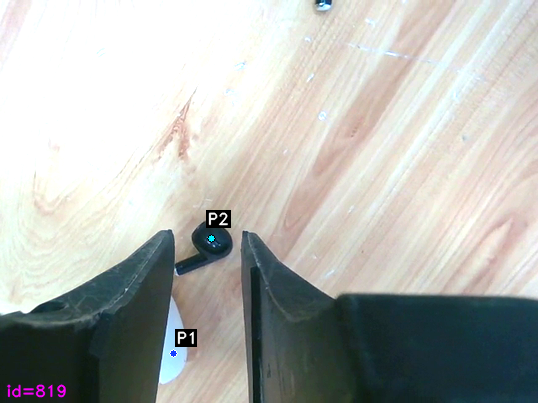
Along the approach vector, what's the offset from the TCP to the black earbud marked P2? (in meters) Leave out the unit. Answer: 0.006
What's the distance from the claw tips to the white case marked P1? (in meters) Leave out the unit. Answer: 0.054
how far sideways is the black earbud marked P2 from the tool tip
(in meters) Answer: right 0.003
